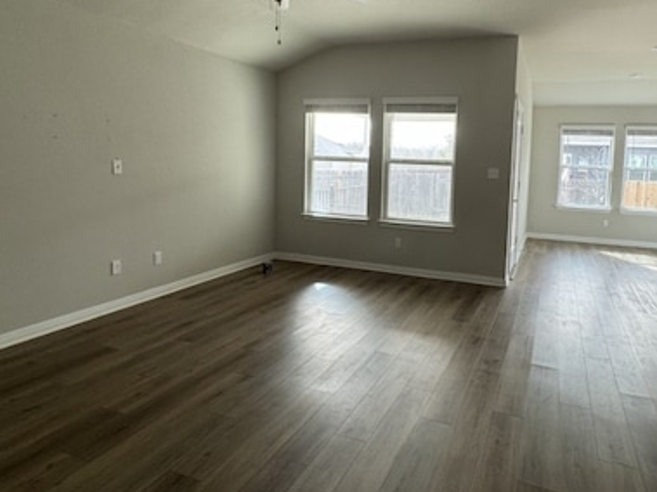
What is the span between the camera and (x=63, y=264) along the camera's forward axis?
4.10 meters

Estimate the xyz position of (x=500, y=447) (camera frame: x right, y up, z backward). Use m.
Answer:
(0.86, -1.00, -2.23)

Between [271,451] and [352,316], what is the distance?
1994 millimetres

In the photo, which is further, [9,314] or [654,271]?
[654,271]

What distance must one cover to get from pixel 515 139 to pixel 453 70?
42.1 inches

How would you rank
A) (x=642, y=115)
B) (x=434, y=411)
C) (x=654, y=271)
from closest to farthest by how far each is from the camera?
(x=434, y=411) < (x=654, y=271) < (x=642, y=115)

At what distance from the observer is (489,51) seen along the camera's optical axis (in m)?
4.86

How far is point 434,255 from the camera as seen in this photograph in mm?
5522

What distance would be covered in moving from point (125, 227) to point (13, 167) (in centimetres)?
105

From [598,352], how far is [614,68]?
4.34 meters

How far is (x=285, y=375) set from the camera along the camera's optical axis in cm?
311

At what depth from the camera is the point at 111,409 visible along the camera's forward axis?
279 centimetres

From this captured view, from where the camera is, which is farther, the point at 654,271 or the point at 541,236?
the point at 541,236

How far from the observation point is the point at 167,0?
13.5 ft

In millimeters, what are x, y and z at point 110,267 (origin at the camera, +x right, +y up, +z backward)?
(-1859, -180, -4480)

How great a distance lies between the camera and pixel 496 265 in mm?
5140

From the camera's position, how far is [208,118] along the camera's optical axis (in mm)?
5337

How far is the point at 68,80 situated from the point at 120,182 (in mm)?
908

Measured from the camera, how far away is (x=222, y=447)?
2382 mm

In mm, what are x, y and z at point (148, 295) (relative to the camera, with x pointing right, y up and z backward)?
(-1676, -466, -4863)

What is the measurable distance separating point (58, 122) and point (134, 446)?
266 centimetres

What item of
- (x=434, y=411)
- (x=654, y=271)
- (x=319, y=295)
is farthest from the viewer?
(x=654, y=271)

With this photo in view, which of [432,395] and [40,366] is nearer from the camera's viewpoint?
[432,395]
